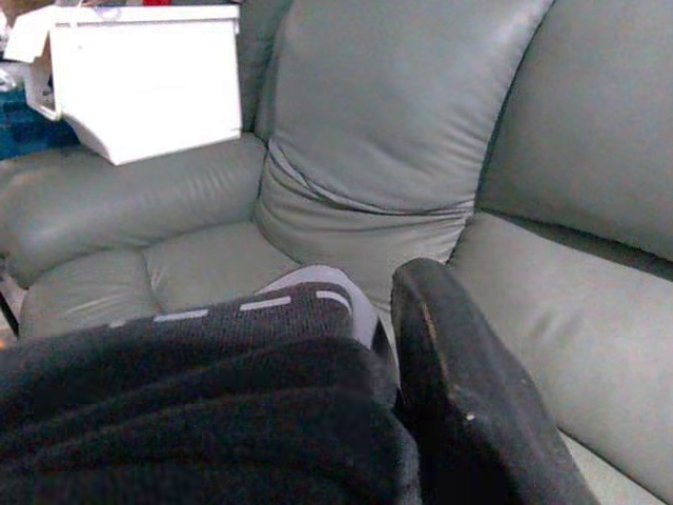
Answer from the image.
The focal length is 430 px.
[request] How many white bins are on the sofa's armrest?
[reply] There is one white bin.
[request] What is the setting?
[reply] It is a grey leather-look sofa indoors.
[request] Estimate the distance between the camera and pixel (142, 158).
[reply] ~0.898 meters.
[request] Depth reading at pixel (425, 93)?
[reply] ~0.647 meters.
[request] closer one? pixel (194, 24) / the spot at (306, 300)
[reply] The spot at (306, 300).
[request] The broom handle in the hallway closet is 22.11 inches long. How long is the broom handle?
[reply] 22.11 inches
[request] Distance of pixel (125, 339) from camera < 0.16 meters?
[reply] Yes.
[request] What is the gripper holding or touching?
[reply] Dark fabric with light dashes
